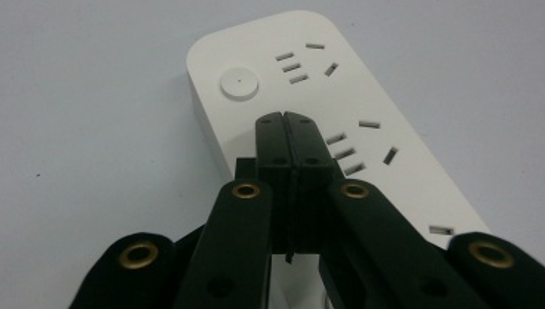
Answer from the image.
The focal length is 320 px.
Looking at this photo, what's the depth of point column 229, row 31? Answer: 5.4 in
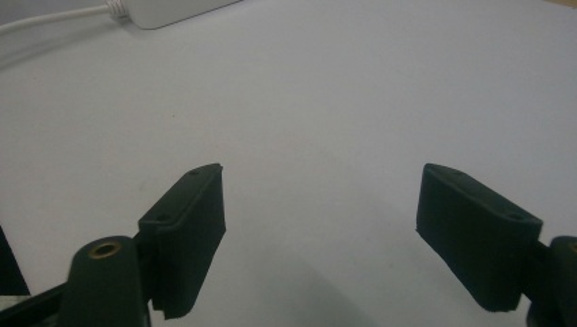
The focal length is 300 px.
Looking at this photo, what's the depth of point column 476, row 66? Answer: 9.7 in
